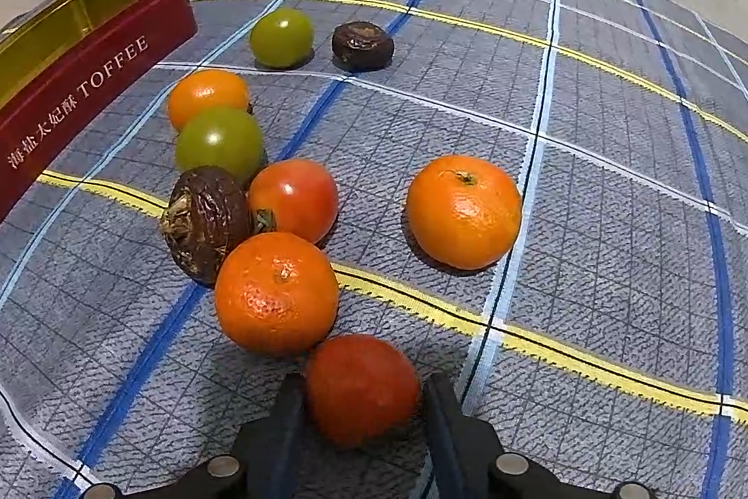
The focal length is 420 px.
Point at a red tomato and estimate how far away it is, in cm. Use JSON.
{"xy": [361, 386], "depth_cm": 10.4}
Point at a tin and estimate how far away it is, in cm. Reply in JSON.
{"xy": [48, 110], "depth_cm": 17.5}
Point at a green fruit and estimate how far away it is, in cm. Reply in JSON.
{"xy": [281, 38], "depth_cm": 19.8}
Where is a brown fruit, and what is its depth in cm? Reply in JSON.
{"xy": [362, 46], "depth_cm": 19.9}
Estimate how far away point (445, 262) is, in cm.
14.2
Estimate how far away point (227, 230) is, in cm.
12.7
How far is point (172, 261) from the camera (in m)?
0.153
